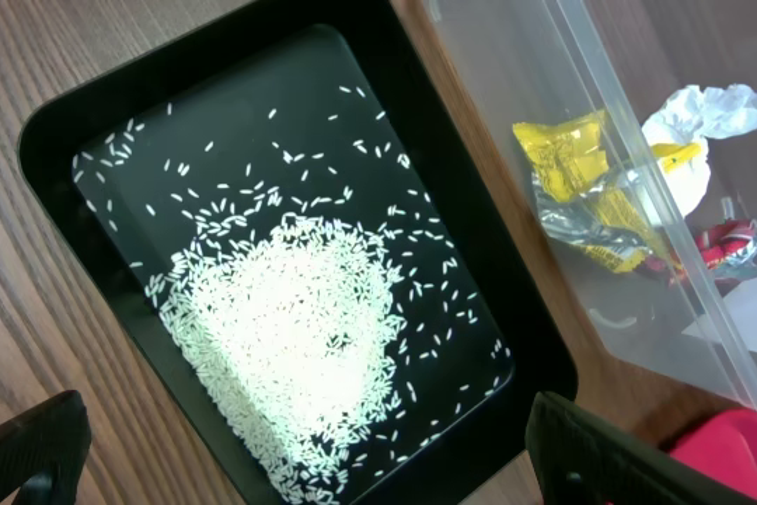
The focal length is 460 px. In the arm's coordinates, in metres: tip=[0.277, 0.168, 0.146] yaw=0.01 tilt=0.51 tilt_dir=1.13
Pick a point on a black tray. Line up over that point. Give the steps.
Black tray: pixel (278, 34)
Where the gripper would land: (240, 316)
Gap right in the image ≈ 0.016 m
Gap up in the image ≈ 0.150 m
Image right, in the arm's axes = (cos(yaw), sin(yaw)) = (cos(0.01), sin(0.01)) = (1.000, 0.010)
Image up, in the arm's axes = (-sin(yaw), cos(yaw)) = (-0.010, 1.000)
Move = gap right × image right + gap up × image up = 0.016 × (1.000, 0.010) + 0.150 × (-0.010, 1.000) = (0.015, 0.150) m
Goal = tip + move = (0.277, 0.168) + (0.015, 0.150) = (0.292, 0.318) m
Length of the move = √(0.015² + 0.150²) = 0.151 m
Lined up before moving (within 0.02 m)? 0.151 ≥ 0.02, so no
